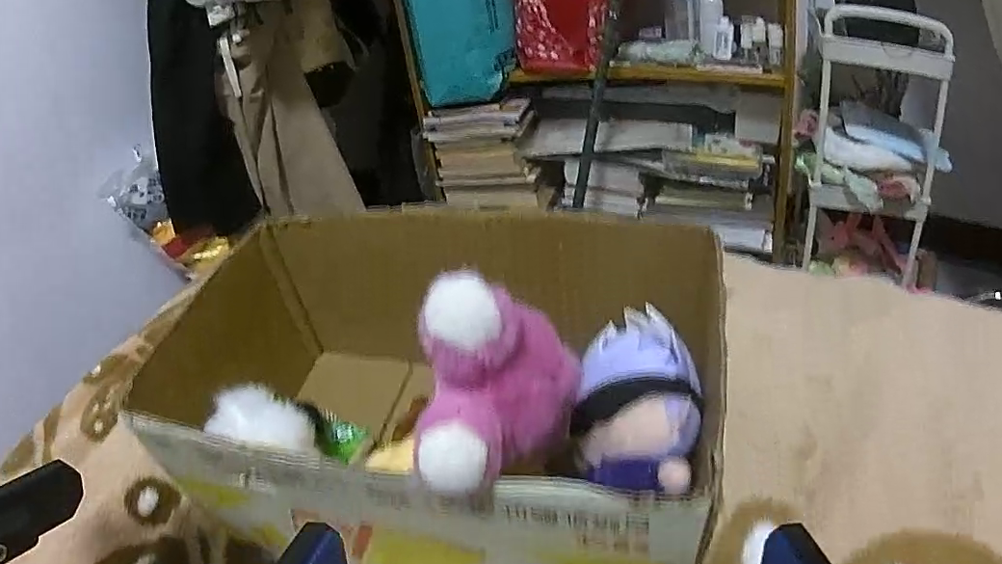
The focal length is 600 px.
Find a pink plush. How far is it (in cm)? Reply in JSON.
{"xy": [506, 376], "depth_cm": 17.6}
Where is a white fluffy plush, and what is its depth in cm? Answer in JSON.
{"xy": [249, 415], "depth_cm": 23.4}
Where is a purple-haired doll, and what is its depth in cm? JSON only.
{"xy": [640, 385], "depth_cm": 23.0}
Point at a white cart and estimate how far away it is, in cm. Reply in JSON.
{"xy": [837, 49], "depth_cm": 64.9}
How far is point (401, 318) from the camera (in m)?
0.334
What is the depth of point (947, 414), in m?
0.305
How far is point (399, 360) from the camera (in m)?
0.360
